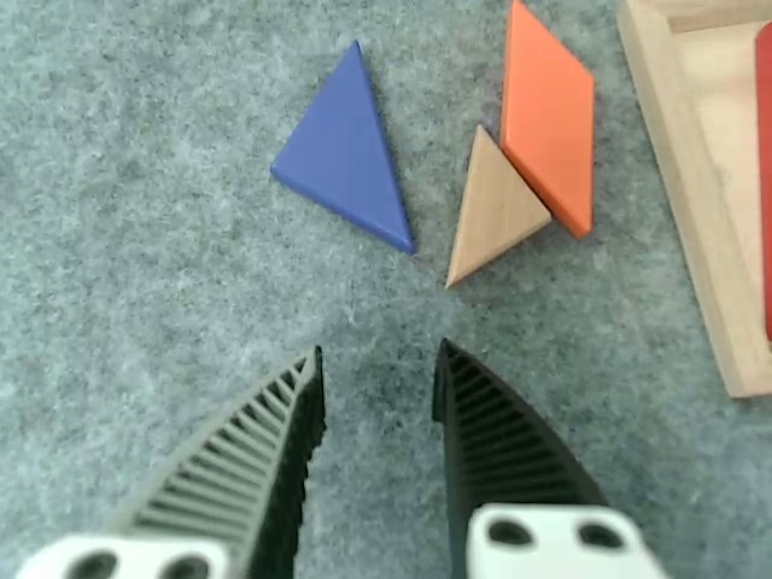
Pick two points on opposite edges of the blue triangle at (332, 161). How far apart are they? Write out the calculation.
Physical size ≈ 3.4 cm
Endpoints: (276, 178), (388, 146)
Size in pixels = √((388 − 276)² + (178 − 146)²) = 116 px
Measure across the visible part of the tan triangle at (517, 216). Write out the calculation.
Physical size ≈ 2.5 cm
Endpoints: (461, 206), (548, 222)
Size in pixels = √((548 − 461)² + (222 − 206)²) = 88 px
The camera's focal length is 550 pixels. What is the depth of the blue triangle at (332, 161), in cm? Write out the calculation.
Distance = focal length × physical size / size in pixels = 550 × 3.4 / 116 = 16.1 cm
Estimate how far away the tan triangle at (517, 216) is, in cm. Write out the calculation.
Distance = focal length × physical size / size in pixels = 550 × 2.5 / 88 = 15.6 cm
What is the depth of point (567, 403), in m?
0.155
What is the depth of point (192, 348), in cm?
15.7
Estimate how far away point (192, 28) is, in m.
0.181
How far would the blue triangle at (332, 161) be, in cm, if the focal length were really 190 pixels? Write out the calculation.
Distance = focal length × physical size / size in pixels = 190 × 3.4 / 116 = 5.6 cm
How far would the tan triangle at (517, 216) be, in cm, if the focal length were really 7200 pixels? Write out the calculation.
Distance = focal length × physical size / size in pixels = 7200 × 2.5 / 88 = 204.5 cm
